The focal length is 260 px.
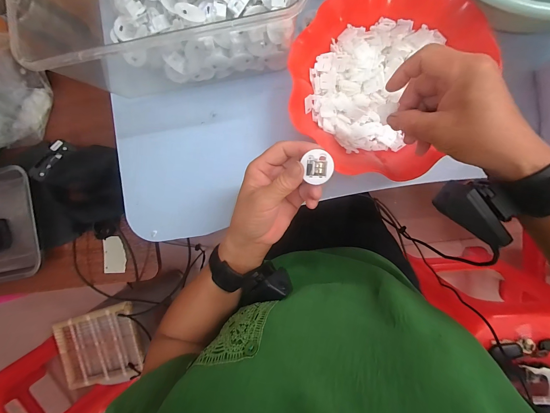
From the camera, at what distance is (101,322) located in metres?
0.834

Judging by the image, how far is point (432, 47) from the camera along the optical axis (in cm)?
21.1

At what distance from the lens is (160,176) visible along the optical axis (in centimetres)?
40.6

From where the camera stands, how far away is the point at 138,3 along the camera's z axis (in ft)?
1.108

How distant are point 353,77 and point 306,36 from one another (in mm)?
76

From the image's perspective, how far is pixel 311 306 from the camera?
292 mm

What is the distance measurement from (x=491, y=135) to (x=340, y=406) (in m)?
0.235

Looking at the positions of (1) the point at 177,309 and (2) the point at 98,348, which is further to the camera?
(2) the point at 98,348

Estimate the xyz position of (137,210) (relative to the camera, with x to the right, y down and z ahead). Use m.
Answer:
(-0.211, 0.007, 0.400)

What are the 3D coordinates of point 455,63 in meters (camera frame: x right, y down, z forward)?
(0.138, -0.109, 0.199)

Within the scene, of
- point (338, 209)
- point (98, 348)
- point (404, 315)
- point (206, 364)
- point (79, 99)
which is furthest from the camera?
point (98, 348)

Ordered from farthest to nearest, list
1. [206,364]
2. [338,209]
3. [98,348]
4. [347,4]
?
[98,348], [338,209], [347,4], [206,364]

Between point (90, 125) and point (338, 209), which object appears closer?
point (338, 209)

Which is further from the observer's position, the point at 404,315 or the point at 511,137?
the point at 404,315

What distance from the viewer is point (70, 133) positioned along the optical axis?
682 mm

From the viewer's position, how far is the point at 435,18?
30.6 centimetres

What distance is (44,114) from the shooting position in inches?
24.39

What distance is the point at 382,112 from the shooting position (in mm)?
265

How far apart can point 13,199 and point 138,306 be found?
449 millimetres

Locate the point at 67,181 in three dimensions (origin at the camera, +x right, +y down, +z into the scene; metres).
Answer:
(-0.414, -0.051, 0.520)

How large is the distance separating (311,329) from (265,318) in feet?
0.155

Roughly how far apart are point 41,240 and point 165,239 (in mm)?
415

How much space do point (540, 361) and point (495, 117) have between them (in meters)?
0.634
